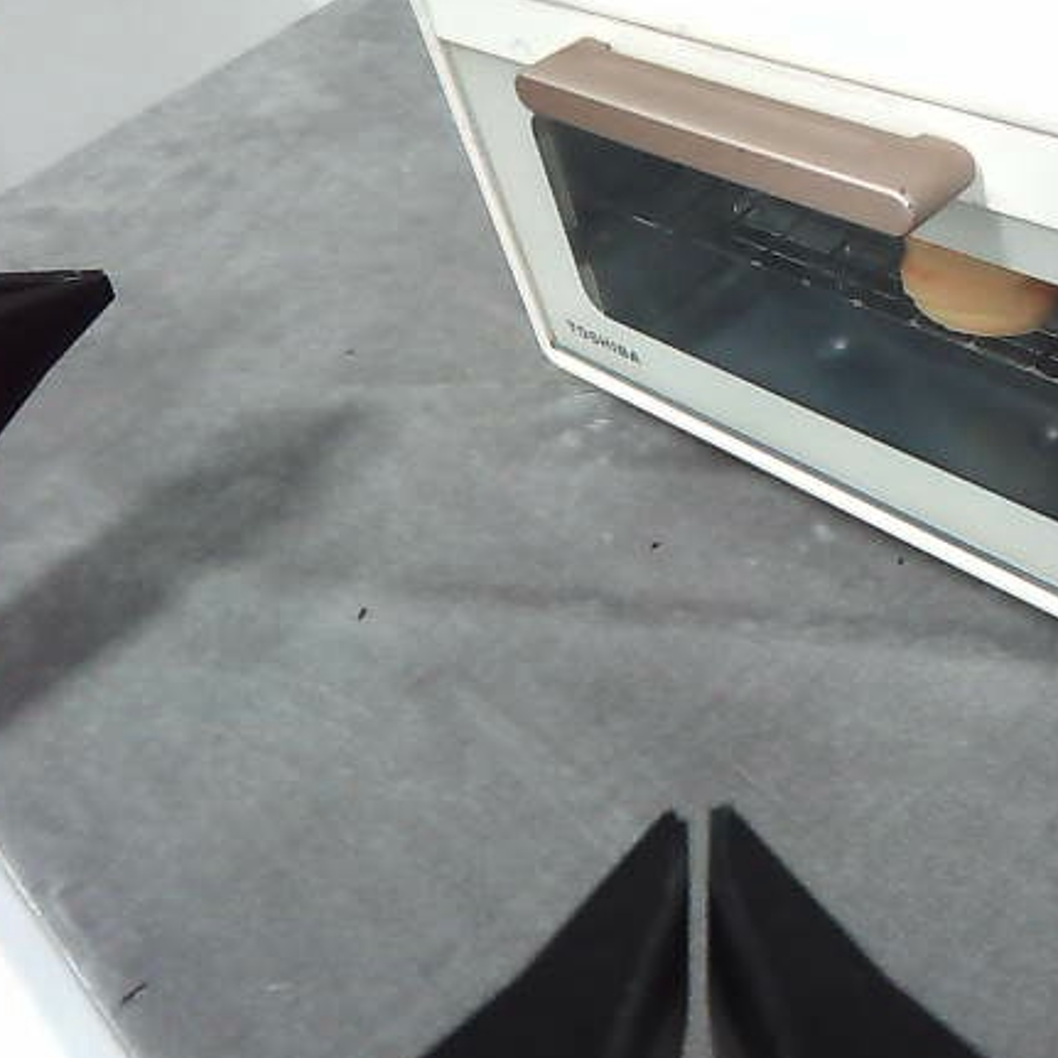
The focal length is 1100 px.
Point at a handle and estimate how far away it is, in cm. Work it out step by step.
Pixel: (745, 138)
Opposite edges: (731, 179), (755, 94)
Size in the image = sqrt((755 - 731)^2 + (179 - 94)^2) = 88 px
Physical size: about 2.4 cm
Distance from the camera = focal length * physical size / size in the image = 1100 * 2.4 / 88 = 30.0 cm
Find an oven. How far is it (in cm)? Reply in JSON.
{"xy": [921, 315], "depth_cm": 34.8}
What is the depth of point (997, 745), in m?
0.378
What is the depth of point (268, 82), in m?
0.782
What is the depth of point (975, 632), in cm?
40.8
